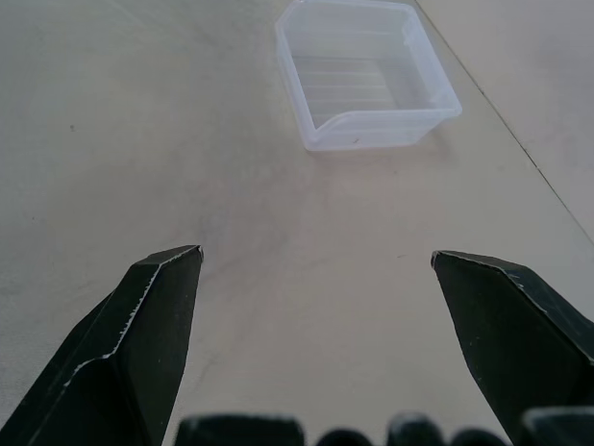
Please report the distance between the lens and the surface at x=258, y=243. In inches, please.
9 inches

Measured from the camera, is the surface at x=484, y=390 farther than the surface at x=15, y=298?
no

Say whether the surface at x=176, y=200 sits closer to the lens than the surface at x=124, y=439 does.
no

